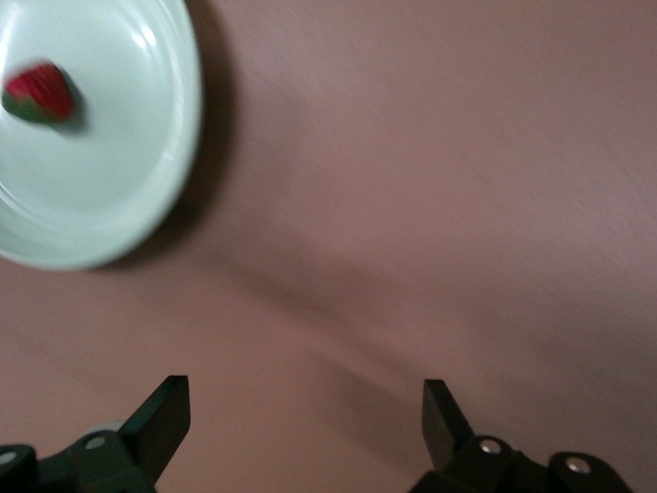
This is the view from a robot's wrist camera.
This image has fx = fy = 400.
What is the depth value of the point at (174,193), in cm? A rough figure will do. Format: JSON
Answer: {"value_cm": 20}
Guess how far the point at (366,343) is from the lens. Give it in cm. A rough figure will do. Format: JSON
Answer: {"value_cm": 23}
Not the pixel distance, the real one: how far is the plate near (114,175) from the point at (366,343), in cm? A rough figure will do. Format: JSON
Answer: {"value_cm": 18}
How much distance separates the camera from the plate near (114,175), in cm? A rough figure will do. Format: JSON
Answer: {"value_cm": 23}
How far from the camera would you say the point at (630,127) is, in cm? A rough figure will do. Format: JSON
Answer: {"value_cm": 18}
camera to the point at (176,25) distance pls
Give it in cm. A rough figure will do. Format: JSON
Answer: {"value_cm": 20}
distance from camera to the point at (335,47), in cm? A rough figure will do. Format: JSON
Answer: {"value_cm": 20}
